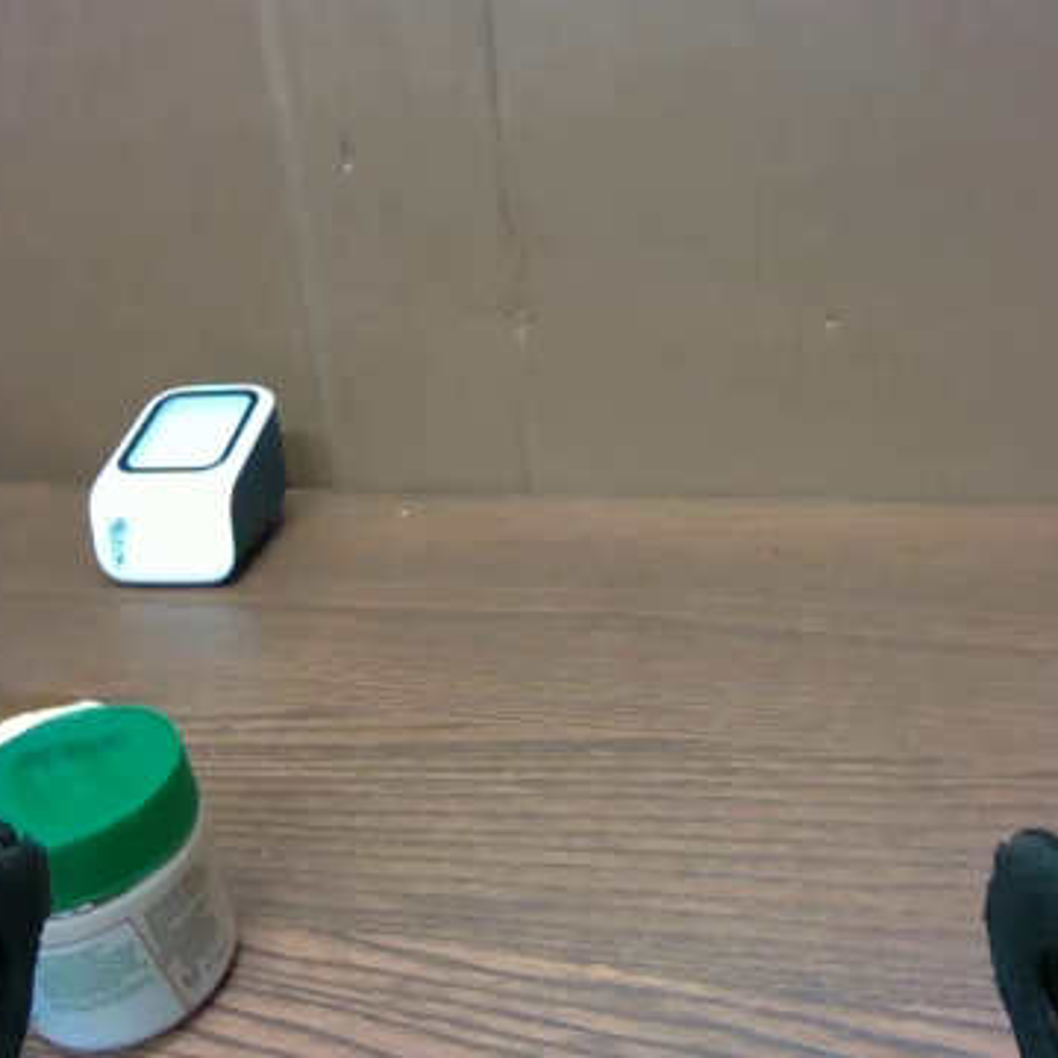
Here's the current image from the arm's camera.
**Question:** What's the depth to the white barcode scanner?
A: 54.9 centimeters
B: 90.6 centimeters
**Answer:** A

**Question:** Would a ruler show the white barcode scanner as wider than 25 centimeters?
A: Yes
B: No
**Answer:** B

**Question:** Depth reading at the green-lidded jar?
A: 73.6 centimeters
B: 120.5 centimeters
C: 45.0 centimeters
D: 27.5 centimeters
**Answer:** D

